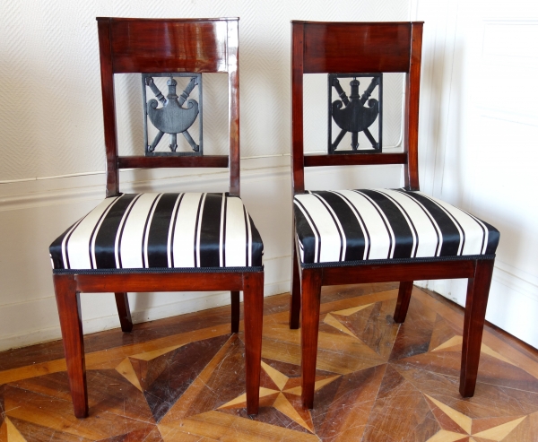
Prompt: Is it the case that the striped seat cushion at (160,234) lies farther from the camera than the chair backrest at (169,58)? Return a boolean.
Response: False

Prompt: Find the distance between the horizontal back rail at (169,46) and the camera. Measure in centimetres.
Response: 210.8 centimetres.

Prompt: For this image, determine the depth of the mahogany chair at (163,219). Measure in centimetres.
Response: 188.5 centimetres.

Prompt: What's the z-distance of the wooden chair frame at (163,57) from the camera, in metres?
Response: 2.112 metres.

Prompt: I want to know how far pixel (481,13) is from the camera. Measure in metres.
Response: 2.294 metres.

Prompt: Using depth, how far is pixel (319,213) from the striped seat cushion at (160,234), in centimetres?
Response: 37.1 centimetres.

